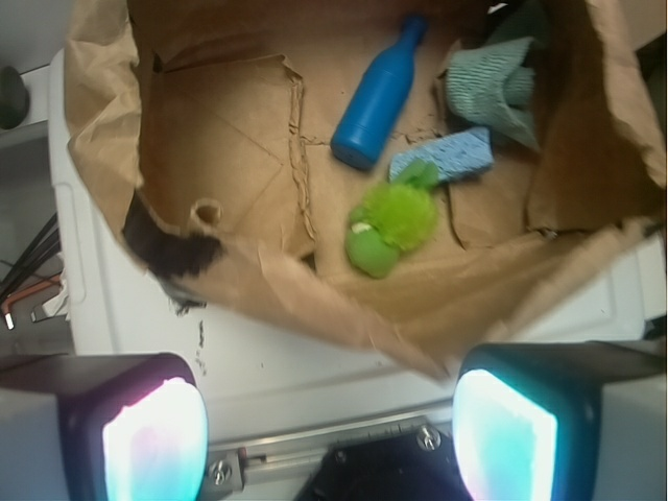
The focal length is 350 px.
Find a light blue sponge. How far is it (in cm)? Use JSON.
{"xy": [460, 156], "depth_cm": 22.6}
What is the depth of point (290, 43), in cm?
25.4
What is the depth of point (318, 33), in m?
0.252
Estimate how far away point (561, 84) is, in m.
0.203
